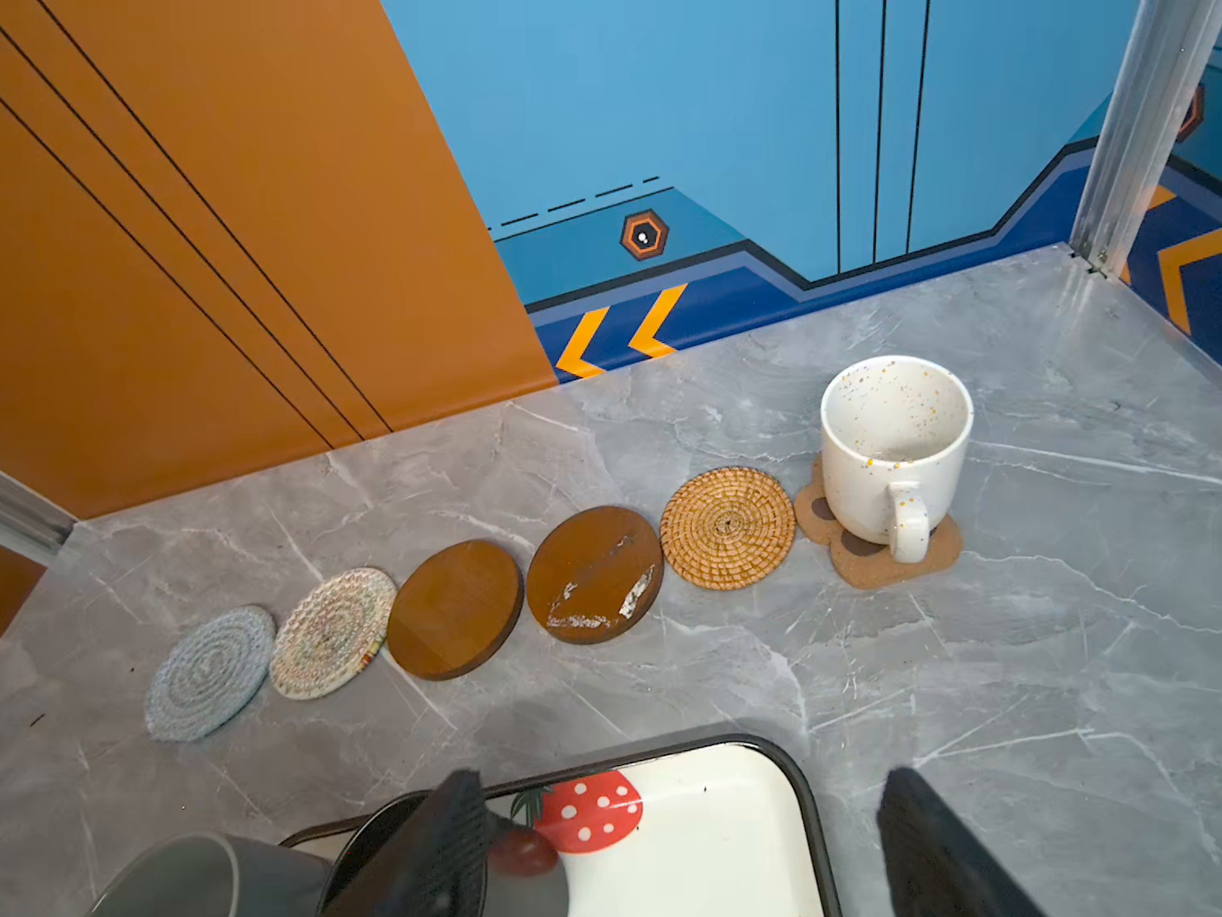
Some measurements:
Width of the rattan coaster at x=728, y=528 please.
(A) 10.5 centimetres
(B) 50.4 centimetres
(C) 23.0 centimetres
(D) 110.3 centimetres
A
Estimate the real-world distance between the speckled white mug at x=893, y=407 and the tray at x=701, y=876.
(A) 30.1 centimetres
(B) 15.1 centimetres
A
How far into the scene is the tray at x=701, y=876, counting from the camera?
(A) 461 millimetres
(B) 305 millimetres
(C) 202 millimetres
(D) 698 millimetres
B
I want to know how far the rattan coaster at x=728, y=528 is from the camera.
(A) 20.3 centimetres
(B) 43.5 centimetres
B
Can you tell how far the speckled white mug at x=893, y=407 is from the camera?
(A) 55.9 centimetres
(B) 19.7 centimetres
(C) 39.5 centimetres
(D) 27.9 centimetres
C
